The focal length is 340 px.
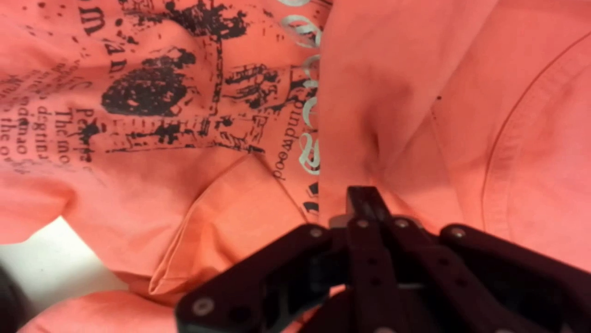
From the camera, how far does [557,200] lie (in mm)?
191

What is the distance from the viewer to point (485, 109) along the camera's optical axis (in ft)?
0.616

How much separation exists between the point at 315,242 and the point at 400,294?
0.115 feet

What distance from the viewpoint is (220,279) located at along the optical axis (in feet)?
0.317

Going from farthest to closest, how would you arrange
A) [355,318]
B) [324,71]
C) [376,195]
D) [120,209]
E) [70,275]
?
[70,275], [120,209], [324,71], [376,195], [355,318]

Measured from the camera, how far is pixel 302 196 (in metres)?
0.213

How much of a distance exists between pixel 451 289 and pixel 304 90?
0.135 meters

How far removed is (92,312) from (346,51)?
23.9cm

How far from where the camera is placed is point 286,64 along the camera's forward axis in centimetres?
19.4

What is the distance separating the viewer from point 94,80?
0.180 meters

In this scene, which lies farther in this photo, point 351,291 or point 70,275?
point 70,275

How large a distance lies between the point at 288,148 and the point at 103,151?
10.3cm

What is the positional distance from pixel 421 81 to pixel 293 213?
0.108m

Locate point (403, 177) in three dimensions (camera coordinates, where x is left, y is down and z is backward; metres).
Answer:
(-0.060, 0.005, -0.192)

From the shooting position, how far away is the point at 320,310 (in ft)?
0.292

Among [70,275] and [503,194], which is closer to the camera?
[503,194]

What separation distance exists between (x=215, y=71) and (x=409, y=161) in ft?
0.399

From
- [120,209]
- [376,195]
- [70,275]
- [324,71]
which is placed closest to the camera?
[376,195]

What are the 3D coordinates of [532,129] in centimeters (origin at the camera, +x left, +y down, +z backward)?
(-12.9, -2.1, -18.6)

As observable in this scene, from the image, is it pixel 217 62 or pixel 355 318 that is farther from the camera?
pixel 217 62

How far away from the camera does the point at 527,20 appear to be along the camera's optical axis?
0.174m

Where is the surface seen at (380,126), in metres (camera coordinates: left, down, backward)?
(-0.045, -0.023, -0.182)

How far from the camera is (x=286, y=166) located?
20.8 cm
